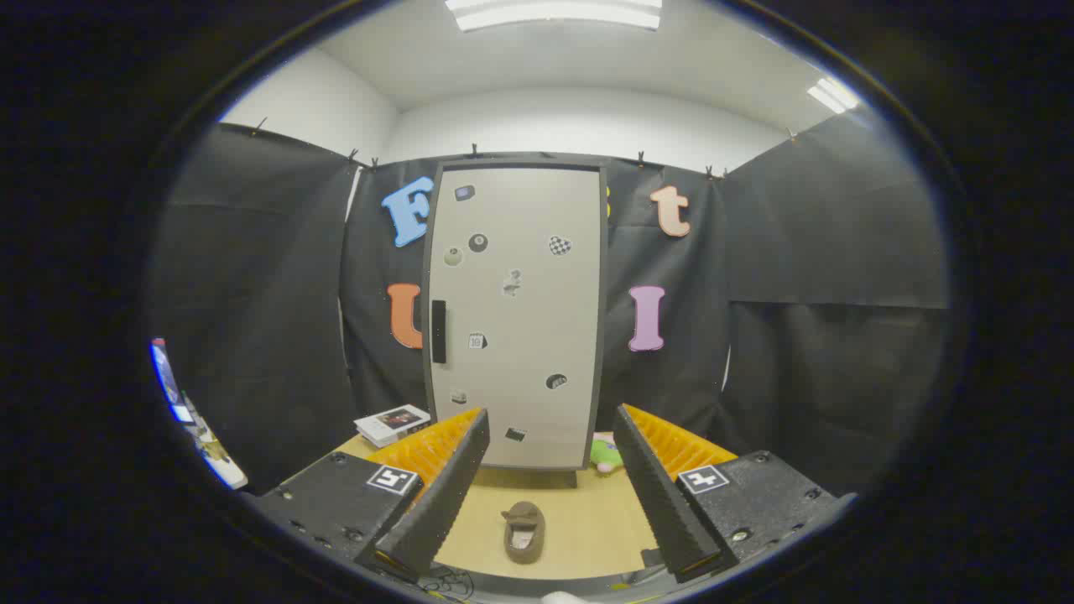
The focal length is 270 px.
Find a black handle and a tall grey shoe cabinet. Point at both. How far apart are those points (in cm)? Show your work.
Black handle: pixel (438, 332), depth ≈ 57.5 cm
Tall grey shoe cabinet: pixel (516, 309), depth ≈ 58.5 cm
Difference in the image plane ≈ 18.4 cm
Depth difference = 58.5 − 57.5 = 1.0 cm
Total distance = √(difference in the image plane² + depth difference²) = √(18.4² + 1.0²) = 18.4 cm
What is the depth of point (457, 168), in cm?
55.9
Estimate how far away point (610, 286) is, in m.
1.19
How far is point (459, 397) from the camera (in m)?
0.59
